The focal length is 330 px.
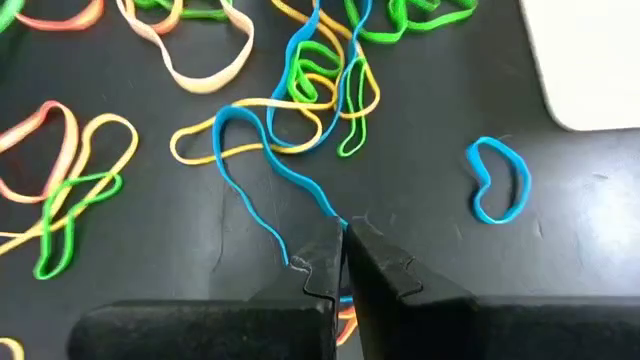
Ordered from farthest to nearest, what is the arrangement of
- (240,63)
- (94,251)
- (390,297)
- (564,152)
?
(564,152) → (240,63) → (94,251) → (390,297)

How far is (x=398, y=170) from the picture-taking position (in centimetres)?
23.9

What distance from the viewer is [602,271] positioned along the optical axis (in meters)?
0.239

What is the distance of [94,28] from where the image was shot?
9.37 inches

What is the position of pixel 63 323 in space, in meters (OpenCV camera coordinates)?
(-0.155, 0.089, 0.196)

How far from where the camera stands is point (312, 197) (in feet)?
0.749

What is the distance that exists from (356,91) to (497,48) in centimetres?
13.1

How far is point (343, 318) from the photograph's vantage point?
0.684 ft

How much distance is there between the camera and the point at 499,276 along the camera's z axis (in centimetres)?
23.0

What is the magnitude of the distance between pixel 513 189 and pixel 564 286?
77 mm

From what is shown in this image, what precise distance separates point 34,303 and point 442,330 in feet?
0.823

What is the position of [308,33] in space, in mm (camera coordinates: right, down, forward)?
(-7, -111, 250)

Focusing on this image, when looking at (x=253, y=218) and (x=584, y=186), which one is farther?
(x=584, y=186)

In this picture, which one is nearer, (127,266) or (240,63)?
(127,266)

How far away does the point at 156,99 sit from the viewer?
0.231 metres

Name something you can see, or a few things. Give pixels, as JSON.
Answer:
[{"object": "blue band", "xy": [262, 172]}]

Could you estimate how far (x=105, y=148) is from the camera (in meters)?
0.221

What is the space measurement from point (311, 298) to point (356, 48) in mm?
230
